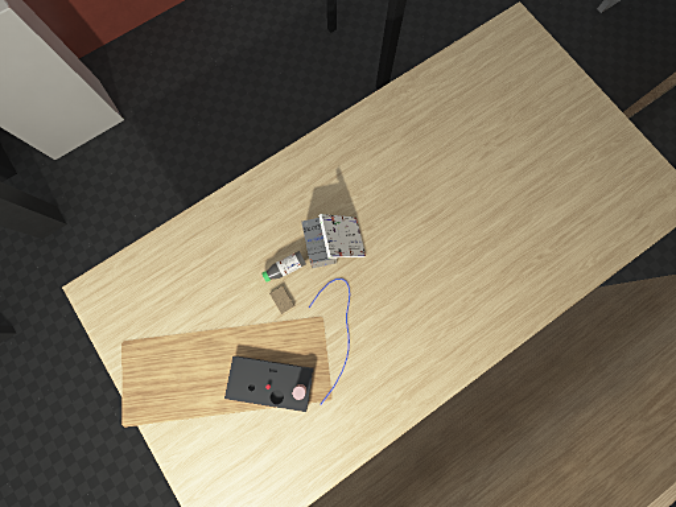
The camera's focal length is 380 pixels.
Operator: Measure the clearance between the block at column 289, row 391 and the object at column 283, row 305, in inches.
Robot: 5.0 in
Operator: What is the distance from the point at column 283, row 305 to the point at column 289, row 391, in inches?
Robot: 8.7 in
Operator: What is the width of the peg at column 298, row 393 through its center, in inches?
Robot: 1.2 in
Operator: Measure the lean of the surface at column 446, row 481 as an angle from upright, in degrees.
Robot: 0 deg
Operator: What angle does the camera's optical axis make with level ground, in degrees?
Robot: 78 deg
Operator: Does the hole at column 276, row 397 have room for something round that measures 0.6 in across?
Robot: yes
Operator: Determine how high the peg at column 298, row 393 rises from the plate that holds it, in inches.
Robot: 1.6 in
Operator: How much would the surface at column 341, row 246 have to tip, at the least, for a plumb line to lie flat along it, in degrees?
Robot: 45 deg
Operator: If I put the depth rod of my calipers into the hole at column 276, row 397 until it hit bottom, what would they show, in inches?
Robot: 0.6 in
